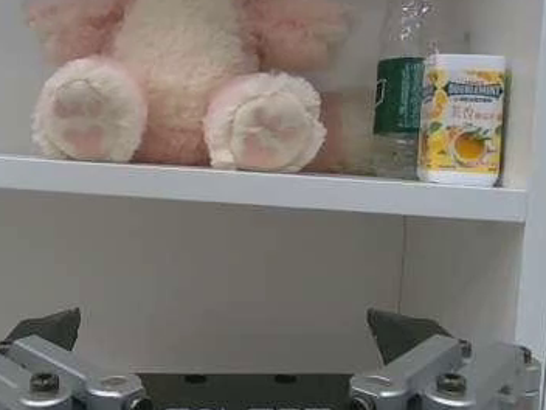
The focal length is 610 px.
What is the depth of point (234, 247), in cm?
59.1
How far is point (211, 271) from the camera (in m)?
0.593
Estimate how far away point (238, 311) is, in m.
0.593
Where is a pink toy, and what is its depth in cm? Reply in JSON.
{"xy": [183, 61], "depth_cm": 43.8}
